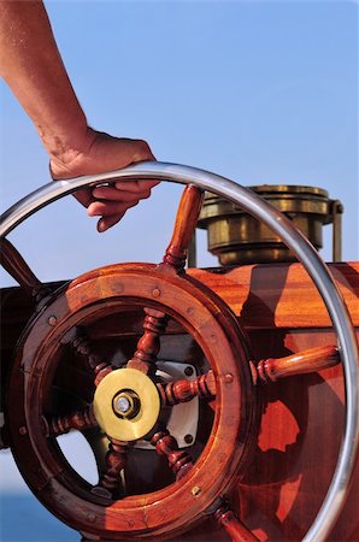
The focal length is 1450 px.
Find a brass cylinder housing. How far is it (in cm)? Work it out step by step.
Location: (255, 235)
Endpoints: (209, 237), (336, 206)
Span in the image = sqrt((336 - 209)^2 + (237 - 206)^2) = 131 px
Physical span ≈ 19.9 cm
Distance from the camera = focal length * physical span / span in the image = 1450 * 19.9 / 131 = 220.3 cm
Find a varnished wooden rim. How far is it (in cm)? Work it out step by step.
Location: (225, 416)
Endpoints: (127, 536), (146, 264)
Span in the image = sqrt((146 - 127)^2 + (536 - 264)^2) = 273 px
Physical span ≈ 30.4 cm
Distance from the camera = focal length * physical span / span in the image = 1450 * 30.4 / 273 = 161.5 cm
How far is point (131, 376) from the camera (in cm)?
163.0
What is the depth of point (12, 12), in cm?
149.0
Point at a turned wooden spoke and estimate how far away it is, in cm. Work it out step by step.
Location: (295, 364)
Endpoints: (252, 373), (339, 354)
Span in the image = sqrt((339 - 252)^2 + (373 - 354)^2) = 89 px
Physical span ≈ 9.6 cm
Distance from the camera = focal length * physical span / span in the image = 1450 * 9.6 / 89 = 156.4 cm
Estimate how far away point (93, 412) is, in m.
1.662
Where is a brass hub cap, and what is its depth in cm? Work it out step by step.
Location: (127, 405)
Endpoints: (127, 369), (127, 440)
Span in the image = 440 - 369 = 71 px
Physical span ≈ 8.0 cm
Distance from the camera = focal length * physical span / span in the image = 1450 * 8.0 / 71 = 163.4 cm
